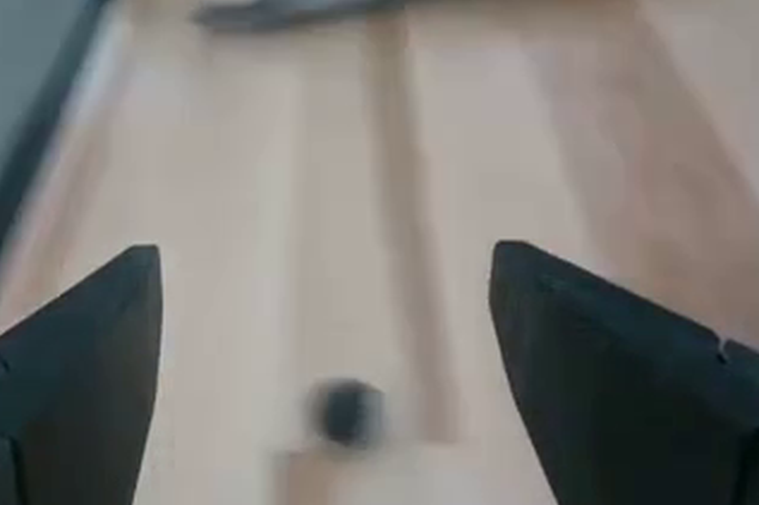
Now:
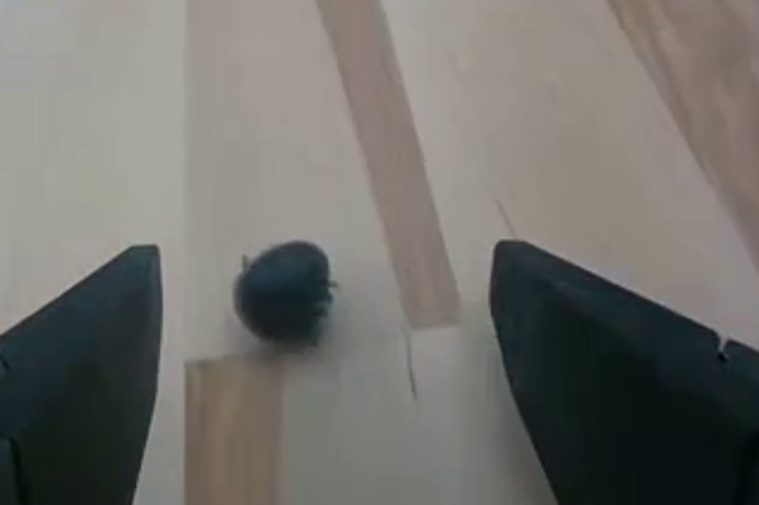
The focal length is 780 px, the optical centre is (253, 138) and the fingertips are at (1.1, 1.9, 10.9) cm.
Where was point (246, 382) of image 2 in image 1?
[318, 470]
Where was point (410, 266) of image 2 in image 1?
[431, 394]
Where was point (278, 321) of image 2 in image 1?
[338, 429]
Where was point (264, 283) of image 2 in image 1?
[329, 402]
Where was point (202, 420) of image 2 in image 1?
[286, 491]
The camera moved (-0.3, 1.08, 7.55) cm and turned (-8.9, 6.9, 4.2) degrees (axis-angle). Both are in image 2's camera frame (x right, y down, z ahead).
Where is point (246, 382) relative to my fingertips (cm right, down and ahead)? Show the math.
Same point in image 1: (318, 470)
Lens distortion: small
With the camera's turn undone = (318, 470) rotated by (8.9, -6.9, -4.2) degrees = (241, 332)
Disparity in y = 332 - 382 = -50 px
Pixels from centre = 332 - 138 = 194 px
Depth = (focal length * move down - pixels from centre * move ahead) / disparity = (780 * 1.08 - 194 * 7.55) / (-50) = (842.4 - 1464.7) / (-50) = -622.3 / (-50) = 12.4 cm
Right of the camera = (x - centre x) * depth / focal length = (246 - 253) * 12.4 / 780 = -0.1 cm
Down from the camera = (y - centre y) * depth / focal length = (382 - 138) * 12.4 / 780 = 3.9 cm
Offset = (right, down, depth) - fingertips = (-0.1, 3.9, 12.4) - (1.1, 1.9, 10.9) = (-1.2, 2.0, 1.5) cm
Would the fingertips close on that exact spot? no
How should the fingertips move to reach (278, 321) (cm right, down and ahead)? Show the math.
Same point in image 1: (338, 429)
Lens distortion: small
With the camera's turn undone = (338, 429) rotated by (8.9, -6.9, -4.2) degrees = (258, 293)
Disparity in y = 293 - 321 = -28 px
Pixels from centre = 293 - 138 = 155 px
Depth = (focal length * move down - pixels from centre * move ahead) / disparity = (780 * 1.08 - 155 * 7.55) / (-28) = (842.4 - 1170.25) / (-28) = -327.85 / (-28) = 11.7 cm
Right of the camera = (x - centre x) * depth / focal length = (278 - 253) * 11.7 / 780 = 0.4 cm
Down from the camera = (y - centre y) * depth / focal length = (321 - 138) * 11.7 / 780 = 2.7 cm
Offset = (right, down, depth) - fingertips = (0.4, 2.7, 11.7) - (1.1, 1.9, 10.9) = (-0.7, 0.8, 0.8) cm
Would the fingertips close on that exact spot? maybe
